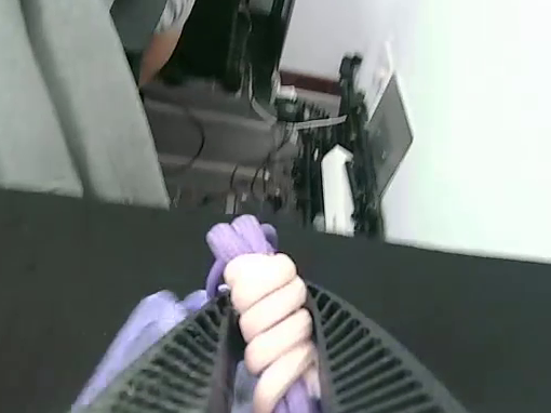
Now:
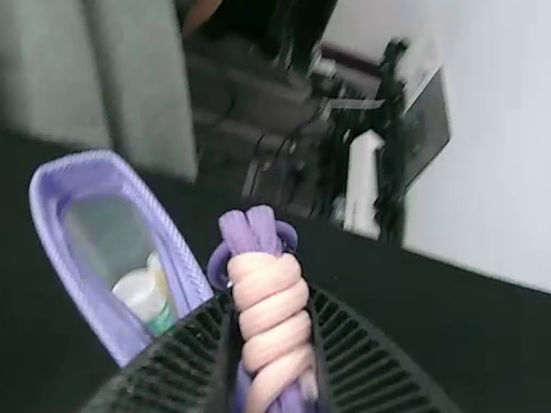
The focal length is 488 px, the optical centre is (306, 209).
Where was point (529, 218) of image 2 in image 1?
[496, 199]
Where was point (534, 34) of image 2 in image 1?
[470, 29]
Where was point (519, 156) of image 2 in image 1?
[476, 143]
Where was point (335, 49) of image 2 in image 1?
[294, 73]
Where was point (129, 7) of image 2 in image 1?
[81, 60]
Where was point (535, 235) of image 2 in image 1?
[503, 213]
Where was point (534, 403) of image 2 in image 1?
[514, 361]
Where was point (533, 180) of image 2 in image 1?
[492, 162]
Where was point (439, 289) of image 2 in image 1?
[409, 270]
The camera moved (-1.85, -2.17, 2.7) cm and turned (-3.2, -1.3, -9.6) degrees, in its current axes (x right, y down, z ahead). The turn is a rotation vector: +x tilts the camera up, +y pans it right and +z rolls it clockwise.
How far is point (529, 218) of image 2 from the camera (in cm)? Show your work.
Match in image 1: (496, 199)
Lens distortion: small
With the camera's turn undone = (496, 199) rotated by (3.2, 1.3, 9.6) degrees = (510, 205)
Shift in x = 510 - 529 = -19 px
Pixels from centre = 510 - 306 = 204 px
Depth = (focal length * move right - pixels from centre * move ahead) / shift = (488 * (-1.85) - 204 * 2.7) / (-19) = (-902.8 - 550.8) / (-19) = -1453.6 / (-19) = 76.5 cm
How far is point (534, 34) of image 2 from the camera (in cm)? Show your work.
Match in image 1: (470, 29)
Lens distortion: small
With the camera's turn undone = (470, 29) rotated by (3.2, 1.3, 9.6) degrees = (517, 28)
Shift in x = 517 - 534 = -17 px
Pixels from centre = 517 - 306 = 211 px
Depth = (focal length * move right - pixels from centre * move ahead) / shift = (488 * (-1.85) - 211 * 2.7) / (-17) = (-902.8 - 569.7) / (-17) = -1472.5 / (-17) = 86.6 cm
